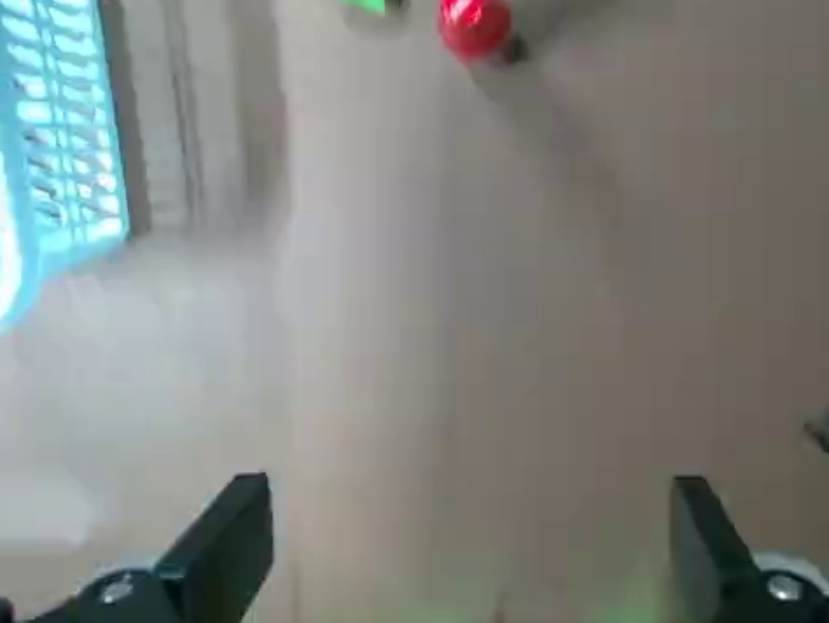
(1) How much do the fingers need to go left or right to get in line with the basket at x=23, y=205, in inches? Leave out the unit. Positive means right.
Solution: -12.3
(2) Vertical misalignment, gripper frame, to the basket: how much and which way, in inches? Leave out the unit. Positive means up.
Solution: 1.8
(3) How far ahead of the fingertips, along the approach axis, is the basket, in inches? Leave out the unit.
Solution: 11.4
